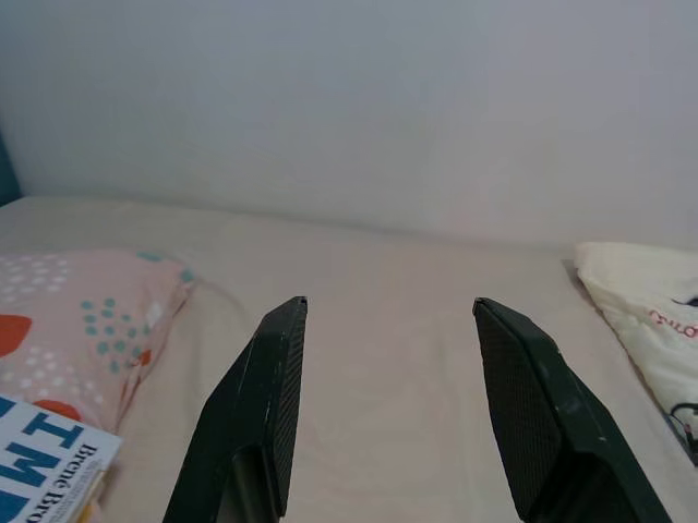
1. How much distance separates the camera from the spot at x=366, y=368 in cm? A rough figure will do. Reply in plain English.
Maybe 62 cm.
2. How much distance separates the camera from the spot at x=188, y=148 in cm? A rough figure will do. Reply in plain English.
Maybe 89 cm.
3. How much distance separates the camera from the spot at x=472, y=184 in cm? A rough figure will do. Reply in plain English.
Maybe 88 cm.
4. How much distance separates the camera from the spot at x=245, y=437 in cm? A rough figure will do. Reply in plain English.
Maybe 7 cm.
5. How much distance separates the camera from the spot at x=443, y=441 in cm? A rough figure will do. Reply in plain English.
Maybe 53 cm.
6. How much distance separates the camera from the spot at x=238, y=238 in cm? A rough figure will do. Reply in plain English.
Maybe 86 cm.
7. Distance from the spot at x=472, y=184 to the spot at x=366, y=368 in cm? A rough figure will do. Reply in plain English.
About 45 cm.
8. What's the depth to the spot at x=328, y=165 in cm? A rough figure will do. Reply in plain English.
The spot at x=328, y=165 sits about 88 cm away.
